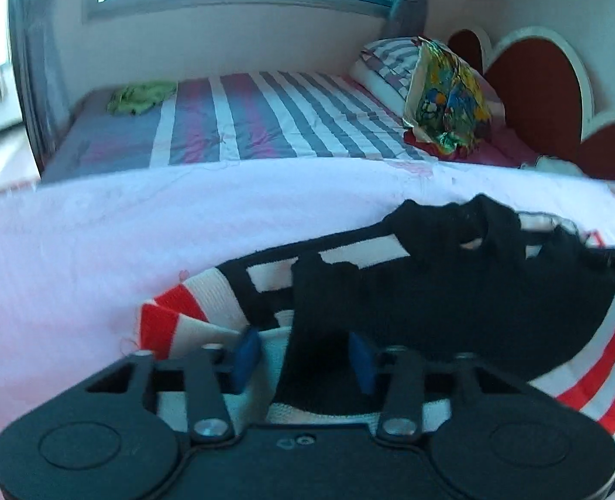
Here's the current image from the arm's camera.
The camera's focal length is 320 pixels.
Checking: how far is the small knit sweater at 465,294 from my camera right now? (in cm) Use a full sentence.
The z-distance from the camera to the small knit sweater at 465,294 is 18.8 cm.
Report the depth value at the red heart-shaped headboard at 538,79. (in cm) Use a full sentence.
In this image, the depth of the red heart-shaped headboard at 538,79 is roughly 103.2 cm.
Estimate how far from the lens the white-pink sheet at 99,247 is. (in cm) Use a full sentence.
The white-pink sheet at 99,247 lies at roughly 18.9 cm from the camera.
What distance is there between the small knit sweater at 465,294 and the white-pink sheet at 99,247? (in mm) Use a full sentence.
The distance of the small knit sweater at 465,294 from the white-pink sheet at 99,247 is about 251 mm.
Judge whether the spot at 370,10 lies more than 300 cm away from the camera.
No.
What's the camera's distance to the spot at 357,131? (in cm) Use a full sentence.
The spot at 357,131 lies at roughly 104.0 cm from the camera.
